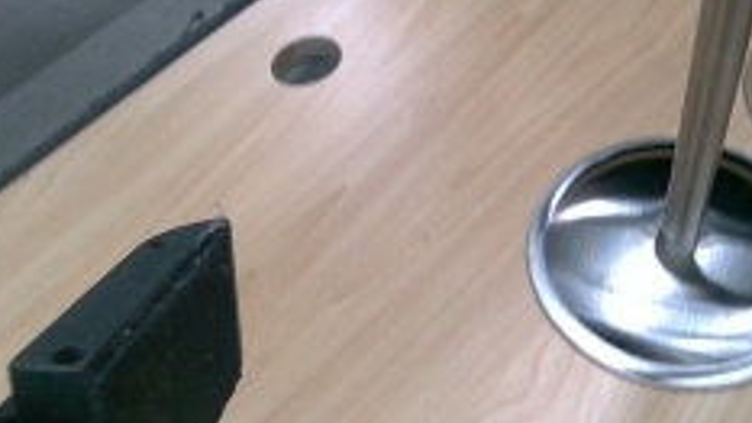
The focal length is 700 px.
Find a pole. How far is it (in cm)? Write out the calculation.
Position in the image: (724, 37)
Opposite edges: (694, 43), (744, 55)
Size in pixels = √((744 - 694)² + (55 - 43)²) = 51 px
Physical size ≈ 1.7 cm
Distance = focal length · physical size / size in pixels = 700 · 1.7 / 51 = 23.3 cm
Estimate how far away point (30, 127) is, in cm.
136.8
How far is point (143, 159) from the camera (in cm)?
44.6
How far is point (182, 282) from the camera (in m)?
0.08
